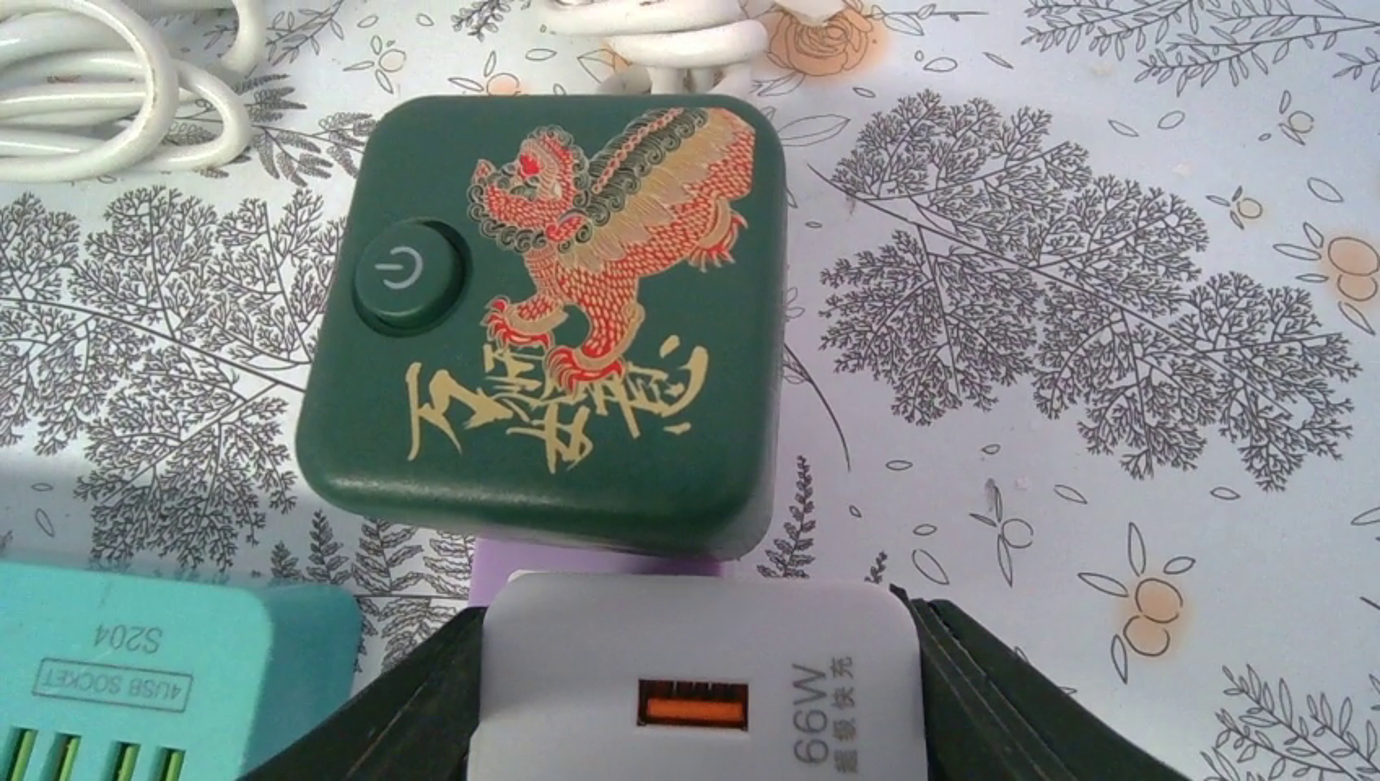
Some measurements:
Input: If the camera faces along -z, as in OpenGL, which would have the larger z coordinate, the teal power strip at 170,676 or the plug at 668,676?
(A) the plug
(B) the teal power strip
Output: A
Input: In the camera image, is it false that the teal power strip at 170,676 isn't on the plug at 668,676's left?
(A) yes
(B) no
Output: A
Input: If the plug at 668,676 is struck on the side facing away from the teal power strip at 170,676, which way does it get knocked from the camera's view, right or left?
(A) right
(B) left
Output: B
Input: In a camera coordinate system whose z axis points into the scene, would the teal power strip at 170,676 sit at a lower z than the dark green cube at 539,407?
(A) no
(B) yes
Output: A
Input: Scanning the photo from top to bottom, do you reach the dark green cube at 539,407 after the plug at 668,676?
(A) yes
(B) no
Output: B
